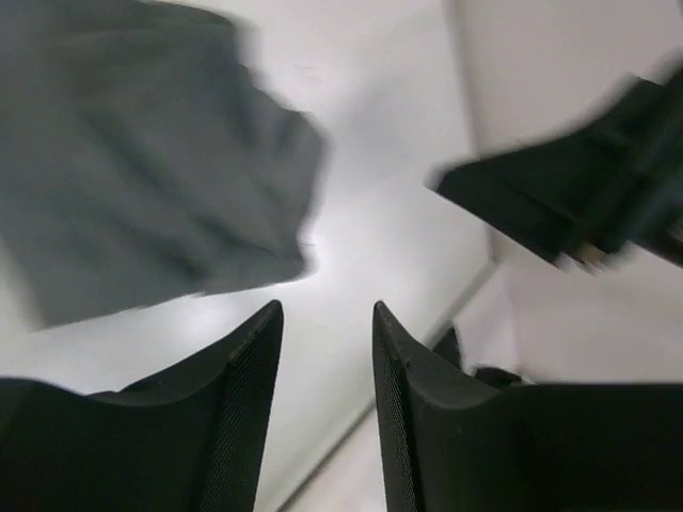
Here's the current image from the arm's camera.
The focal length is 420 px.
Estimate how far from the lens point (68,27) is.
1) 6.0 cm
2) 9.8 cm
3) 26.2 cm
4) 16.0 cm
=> 3
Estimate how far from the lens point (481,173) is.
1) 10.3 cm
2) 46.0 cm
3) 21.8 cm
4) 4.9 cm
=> 3
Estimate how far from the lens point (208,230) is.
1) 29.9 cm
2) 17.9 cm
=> 1
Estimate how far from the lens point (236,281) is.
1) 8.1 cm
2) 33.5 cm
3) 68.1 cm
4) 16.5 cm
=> 2
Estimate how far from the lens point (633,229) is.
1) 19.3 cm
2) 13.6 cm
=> 1
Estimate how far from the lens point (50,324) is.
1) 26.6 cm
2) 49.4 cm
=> 1
